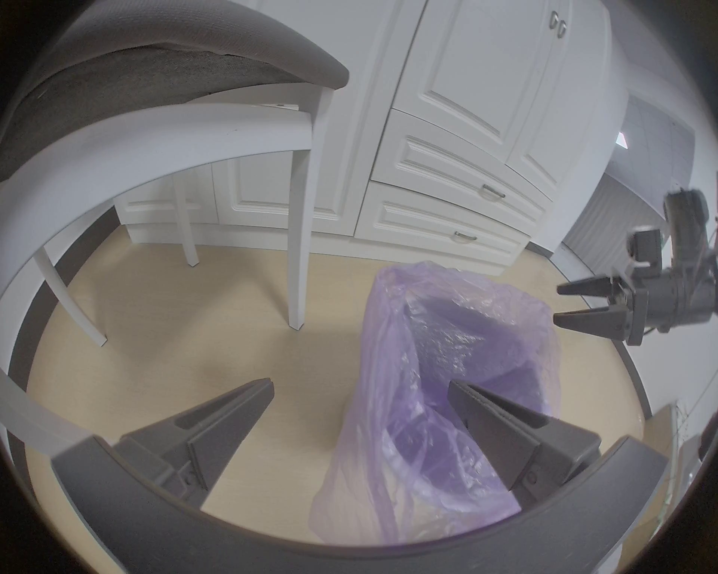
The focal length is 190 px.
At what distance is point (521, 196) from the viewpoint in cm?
52.5

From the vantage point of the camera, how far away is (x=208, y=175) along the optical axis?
36.7 centimetres

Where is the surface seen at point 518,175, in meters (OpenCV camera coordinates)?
(0.527, -0.372, 0.466)

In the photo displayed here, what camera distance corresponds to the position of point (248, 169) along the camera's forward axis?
38.6cm

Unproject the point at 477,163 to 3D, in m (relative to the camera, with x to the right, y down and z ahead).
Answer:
(0.340, -0.355, 0.440)

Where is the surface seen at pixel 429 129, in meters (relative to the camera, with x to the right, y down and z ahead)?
(0.172, -0.385, 0.372)

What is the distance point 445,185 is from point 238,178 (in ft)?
1.817

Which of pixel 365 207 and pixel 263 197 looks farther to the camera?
pixel 365 207

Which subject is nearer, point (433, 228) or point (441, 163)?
point (441, 163)

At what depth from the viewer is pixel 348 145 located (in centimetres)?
39.1

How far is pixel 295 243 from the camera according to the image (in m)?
0.265

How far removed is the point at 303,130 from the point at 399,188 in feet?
1.283

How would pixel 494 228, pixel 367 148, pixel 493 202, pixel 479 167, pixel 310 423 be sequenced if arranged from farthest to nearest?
pixel 494 228 → pixel 493 202 → pixel 479 167 → pixel 367 148 → pixel 310 423

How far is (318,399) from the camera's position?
320mm

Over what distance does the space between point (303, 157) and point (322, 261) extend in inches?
16.71

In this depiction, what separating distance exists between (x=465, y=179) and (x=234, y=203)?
0.649 metres

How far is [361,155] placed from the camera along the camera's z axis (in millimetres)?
413

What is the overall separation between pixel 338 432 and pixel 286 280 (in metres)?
0.386

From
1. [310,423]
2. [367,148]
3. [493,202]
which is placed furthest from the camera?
[493,202]

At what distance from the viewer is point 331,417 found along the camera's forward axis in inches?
11.90

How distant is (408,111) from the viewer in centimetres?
34.2

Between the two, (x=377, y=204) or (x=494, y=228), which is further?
(x=494, y=228)

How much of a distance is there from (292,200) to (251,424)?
232 mm
